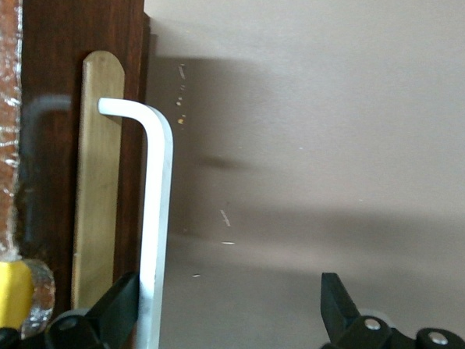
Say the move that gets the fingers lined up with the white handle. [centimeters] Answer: Translate 3.2 centimeters to the left and 8.0 centimeters up.
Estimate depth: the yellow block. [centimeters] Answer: Somewhere near 12.0 centimeters.
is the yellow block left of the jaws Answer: yes
